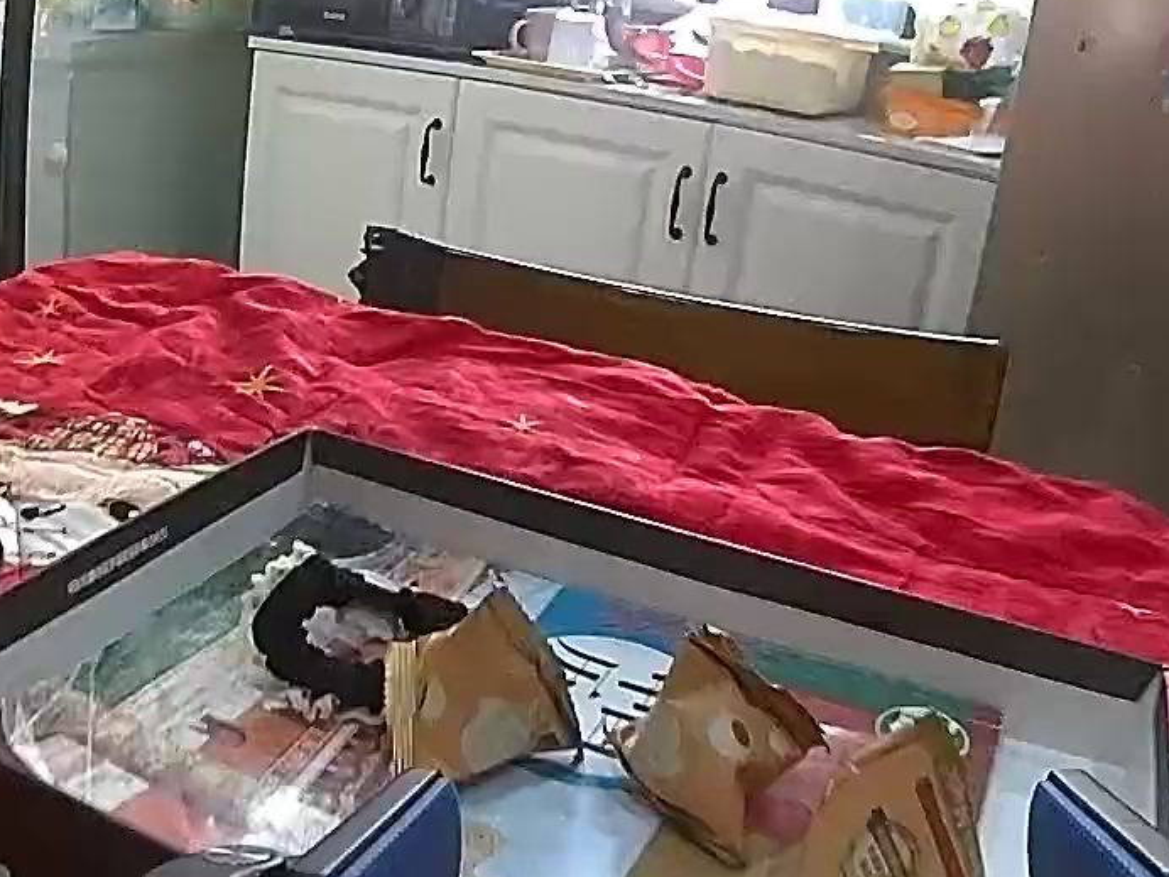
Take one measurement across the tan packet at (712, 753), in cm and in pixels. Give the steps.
Real span ≈ 4.4 cm
Edges: (669, 816), (764, 678)
Span in pixels = √((764 - 669)² + (816 - 678)²) = 168 px
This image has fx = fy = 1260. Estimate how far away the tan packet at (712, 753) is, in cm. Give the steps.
Distance = focal length × real span / span in pixels = 1260 × 4.4 / 168 = 33.0 cm
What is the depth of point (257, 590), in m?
0.346
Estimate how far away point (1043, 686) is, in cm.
39.8
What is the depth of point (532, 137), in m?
1.913
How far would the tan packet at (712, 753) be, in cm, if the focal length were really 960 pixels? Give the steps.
Distance = focal length × real span / span in pixels = 960 × 4.4 / 168 = 25.1 cm
